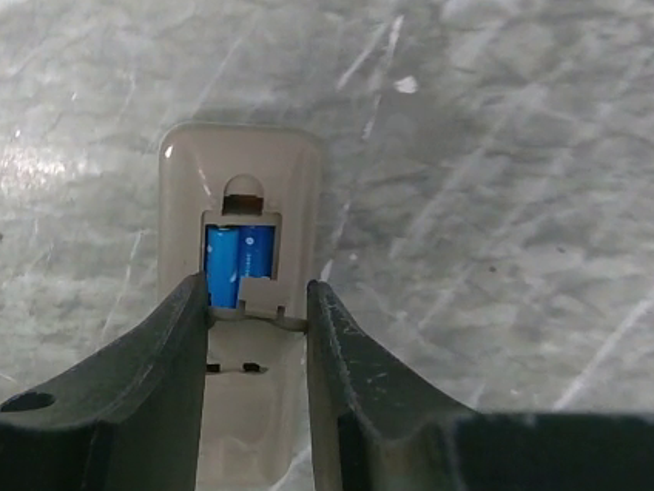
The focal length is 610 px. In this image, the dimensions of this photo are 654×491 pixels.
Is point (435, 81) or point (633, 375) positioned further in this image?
point (633, 375)

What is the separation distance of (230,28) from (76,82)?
1.93 inches

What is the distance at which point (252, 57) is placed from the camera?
0.601 feet

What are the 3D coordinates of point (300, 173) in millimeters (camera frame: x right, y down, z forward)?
(-8, -21, 177)

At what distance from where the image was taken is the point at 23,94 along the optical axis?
17.1 cm

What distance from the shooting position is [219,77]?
7.20 inches

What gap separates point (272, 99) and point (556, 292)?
13.5 centimetres

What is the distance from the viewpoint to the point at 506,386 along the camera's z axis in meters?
0.254

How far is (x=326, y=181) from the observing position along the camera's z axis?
0.204m

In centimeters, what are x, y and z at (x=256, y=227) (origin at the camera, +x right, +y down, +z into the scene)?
(-2.1, -0.5, 17.9)

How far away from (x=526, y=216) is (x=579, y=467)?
20.3 centimetres

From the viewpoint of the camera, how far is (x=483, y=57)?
20.1cm

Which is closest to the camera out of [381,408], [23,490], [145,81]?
[23,490]

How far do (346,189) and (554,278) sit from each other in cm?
9.3

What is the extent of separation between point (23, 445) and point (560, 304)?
0.760 ft

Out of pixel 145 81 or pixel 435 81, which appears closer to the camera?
pixel 145 81

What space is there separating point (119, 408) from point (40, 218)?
13.5 centimetres

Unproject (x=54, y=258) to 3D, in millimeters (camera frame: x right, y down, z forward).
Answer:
(-89, 4, 191)

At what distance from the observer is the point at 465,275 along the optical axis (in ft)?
0.753

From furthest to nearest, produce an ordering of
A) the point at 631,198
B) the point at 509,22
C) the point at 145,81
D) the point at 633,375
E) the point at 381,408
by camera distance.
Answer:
the point at 633,375 → the point at 631,198 → the point at 509,22 → the point at 145,81 → the point at 381,408

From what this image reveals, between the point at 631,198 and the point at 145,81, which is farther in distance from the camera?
the point at 631,198

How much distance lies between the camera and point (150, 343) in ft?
0.326

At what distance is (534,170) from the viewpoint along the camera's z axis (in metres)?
0.220
